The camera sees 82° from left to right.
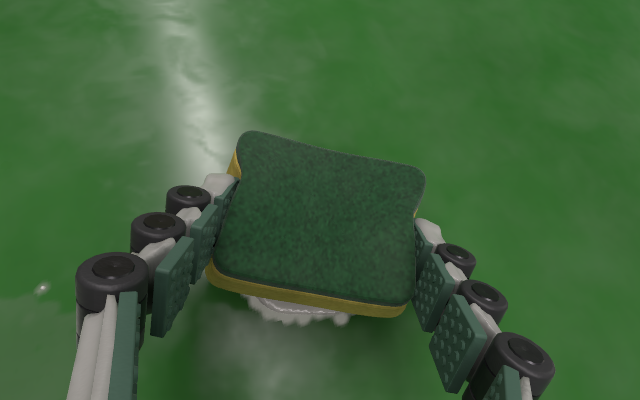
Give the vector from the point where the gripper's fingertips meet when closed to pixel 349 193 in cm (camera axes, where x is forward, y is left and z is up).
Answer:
(1.1, -1.3, 1.7)

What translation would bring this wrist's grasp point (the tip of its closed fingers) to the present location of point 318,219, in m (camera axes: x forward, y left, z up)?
(0.003, 0.001, 0.006)

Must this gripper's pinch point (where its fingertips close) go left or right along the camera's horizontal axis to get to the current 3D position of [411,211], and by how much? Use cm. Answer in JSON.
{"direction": "right", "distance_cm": 3.8}

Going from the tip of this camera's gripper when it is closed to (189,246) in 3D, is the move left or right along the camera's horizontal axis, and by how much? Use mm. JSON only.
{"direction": "left", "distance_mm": 36}

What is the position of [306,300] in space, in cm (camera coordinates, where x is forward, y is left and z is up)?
(15.6, 0.6, -4.3)

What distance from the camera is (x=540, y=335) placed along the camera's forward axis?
19.6 centimetres

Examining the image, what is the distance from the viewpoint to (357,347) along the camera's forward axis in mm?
177

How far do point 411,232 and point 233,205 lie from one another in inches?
2.84

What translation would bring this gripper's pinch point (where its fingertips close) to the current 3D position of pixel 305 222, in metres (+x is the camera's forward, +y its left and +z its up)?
(0.001, 0.006, 0.005)

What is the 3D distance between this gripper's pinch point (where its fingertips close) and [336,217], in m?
0.01

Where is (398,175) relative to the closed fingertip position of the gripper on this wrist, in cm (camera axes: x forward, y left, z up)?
(1.6, -3.5, 2.6)

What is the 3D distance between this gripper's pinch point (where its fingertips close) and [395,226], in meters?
0.03

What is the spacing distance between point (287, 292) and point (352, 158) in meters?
0.07

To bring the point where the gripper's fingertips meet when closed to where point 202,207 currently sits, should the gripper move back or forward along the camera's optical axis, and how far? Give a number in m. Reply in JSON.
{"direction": "back", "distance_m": 0.022}

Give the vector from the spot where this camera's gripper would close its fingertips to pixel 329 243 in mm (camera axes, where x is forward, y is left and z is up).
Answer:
(-1, -4, -3)

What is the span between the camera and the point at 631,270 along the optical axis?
22.5 centimetres

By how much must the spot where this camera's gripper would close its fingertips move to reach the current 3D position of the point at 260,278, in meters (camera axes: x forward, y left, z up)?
(-0.015, 0.022, -0.014)

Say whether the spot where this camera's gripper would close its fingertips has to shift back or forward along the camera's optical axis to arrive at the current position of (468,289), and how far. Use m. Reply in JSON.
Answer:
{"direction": "back", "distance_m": 0.035}

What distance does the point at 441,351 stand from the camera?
11.1 cm

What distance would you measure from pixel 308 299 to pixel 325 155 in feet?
0.21
